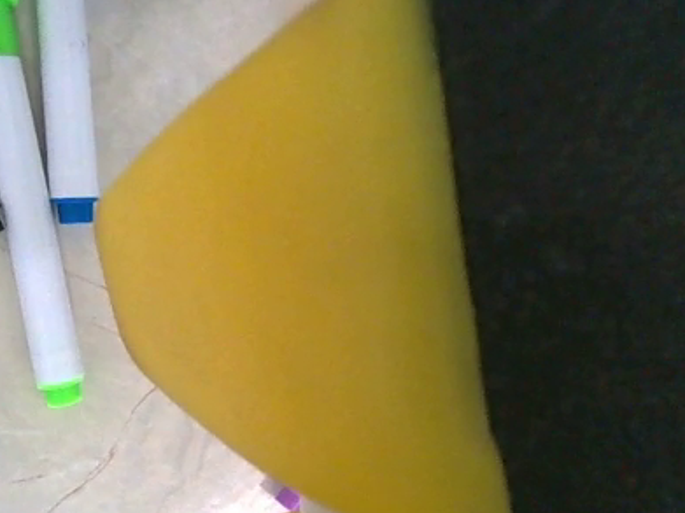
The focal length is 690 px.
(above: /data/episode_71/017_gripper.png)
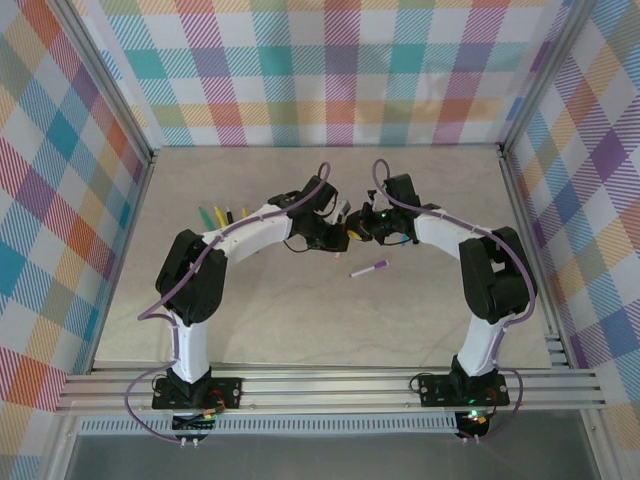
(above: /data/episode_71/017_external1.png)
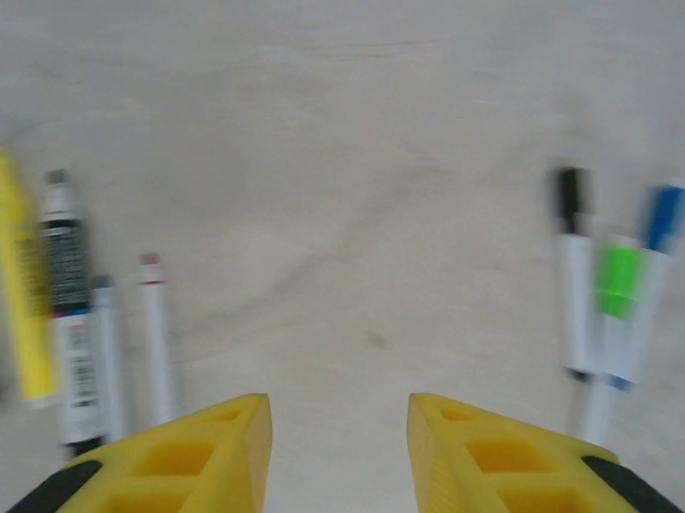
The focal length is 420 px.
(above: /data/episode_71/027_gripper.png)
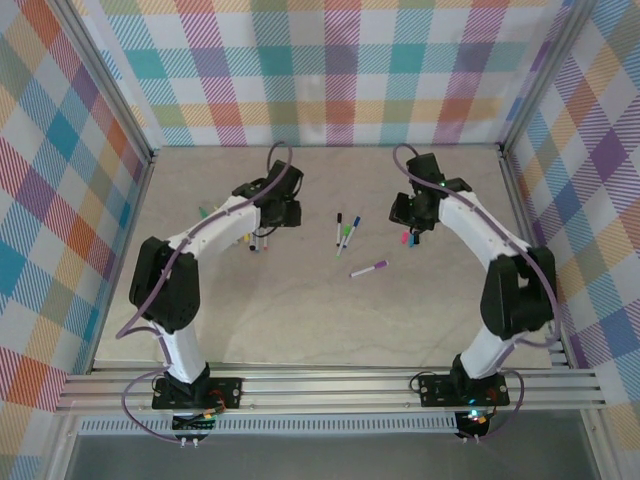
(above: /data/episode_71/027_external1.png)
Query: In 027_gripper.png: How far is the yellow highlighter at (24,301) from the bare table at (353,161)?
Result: 0.167 meters
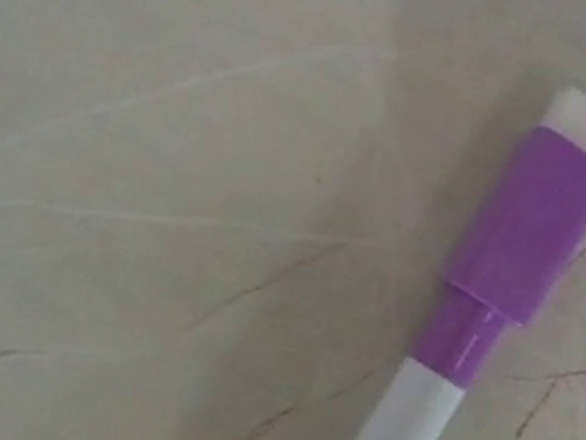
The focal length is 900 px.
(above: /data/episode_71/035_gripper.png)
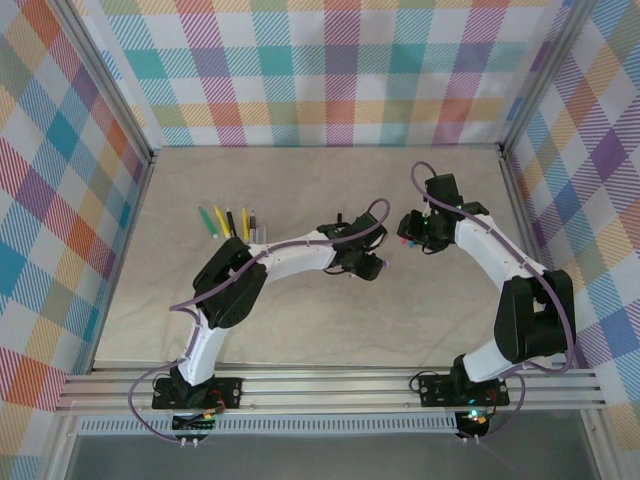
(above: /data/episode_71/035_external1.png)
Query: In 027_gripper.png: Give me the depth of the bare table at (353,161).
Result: 0.216 meters
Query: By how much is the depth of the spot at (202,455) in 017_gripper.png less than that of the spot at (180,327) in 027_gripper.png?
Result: 0.034 meters
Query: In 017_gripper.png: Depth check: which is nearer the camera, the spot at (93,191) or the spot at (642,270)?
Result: the spot at (642,270)
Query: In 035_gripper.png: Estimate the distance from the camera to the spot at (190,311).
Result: 0.122 meters
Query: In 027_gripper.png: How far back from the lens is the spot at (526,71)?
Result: 0.228 meters
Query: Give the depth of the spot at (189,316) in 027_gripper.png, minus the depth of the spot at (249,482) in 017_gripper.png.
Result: 0.028 meters
